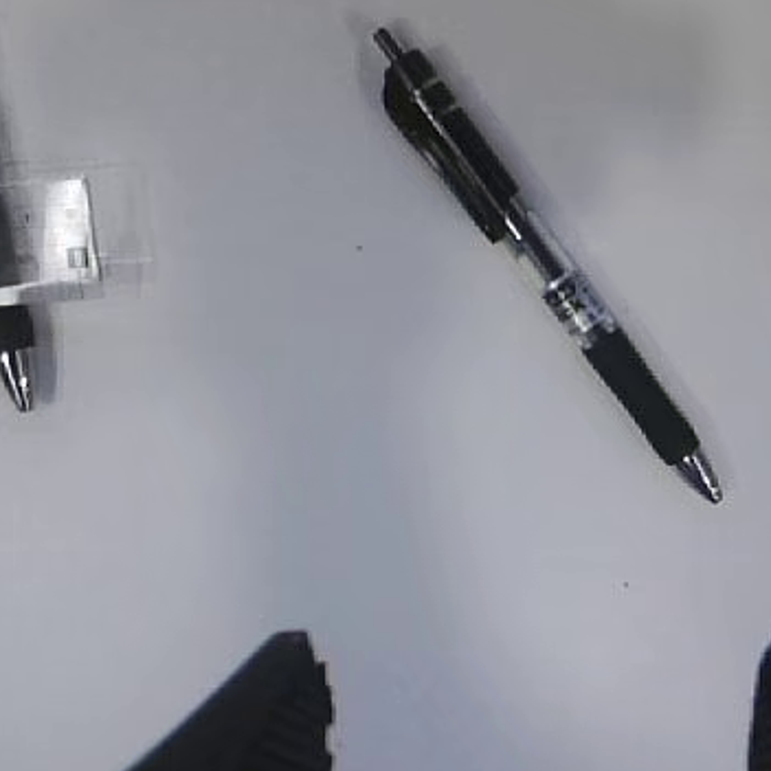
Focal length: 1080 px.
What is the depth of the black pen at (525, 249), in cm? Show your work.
Actual size ≈ 14.3 cm
Edges: (375, 42), (705, 498)
Apparent size = √((705 − 375)² + (498 − 42)²) = 563 px
Distance = focal length × actual size / apparent size = 1080 × 14.3 / 563 = 27.4 cm
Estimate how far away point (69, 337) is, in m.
0.281
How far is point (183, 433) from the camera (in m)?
0.286
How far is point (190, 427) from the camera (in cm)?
28.6
